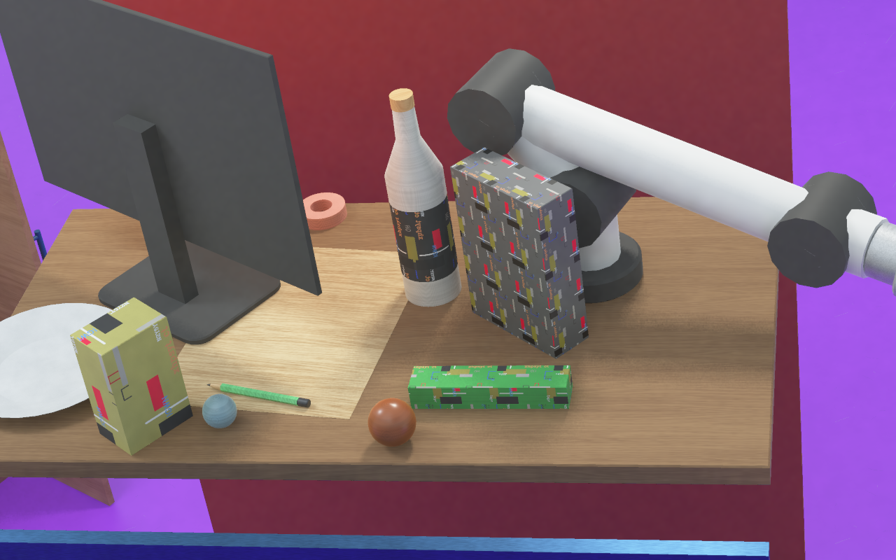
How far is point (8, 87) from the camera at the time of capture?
16.983 ft

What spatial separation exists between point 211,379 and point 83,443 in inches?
7.22

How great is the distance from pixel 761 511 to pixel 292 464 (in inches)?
47.29

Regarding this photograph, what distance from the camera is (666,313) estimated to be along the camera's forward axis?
7.949 ft

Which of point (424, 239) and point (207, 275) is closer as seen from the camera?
point (424, 239)

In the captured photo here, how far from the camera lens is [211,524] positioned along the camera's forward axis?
3.458 metres

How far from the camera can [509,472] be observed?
7.310ft

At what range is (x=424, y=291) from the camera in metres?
2.489

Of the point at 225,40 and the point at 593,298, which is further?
the point at 593,298

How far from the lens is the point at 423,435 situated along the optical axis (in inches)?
89.99

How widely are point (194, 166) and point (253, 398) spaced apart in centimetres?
30.6

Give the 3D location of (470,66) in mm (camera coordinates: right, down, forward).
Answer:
(33, -316, 2806)

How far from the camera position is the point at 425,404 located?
2.322 metres

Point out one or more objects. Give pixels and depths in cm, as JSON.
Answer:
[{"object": "ball", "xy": [392, 422], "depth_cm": 223.9}]

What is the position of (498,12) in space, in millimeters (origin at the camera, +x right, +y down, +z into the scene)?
(73, -387, 2746)

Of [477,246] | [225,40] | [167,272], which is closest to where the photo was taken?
[225,40]

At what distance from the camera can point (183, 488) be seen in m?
3.684

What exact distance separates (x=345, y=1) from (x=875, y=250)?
36.43 inches
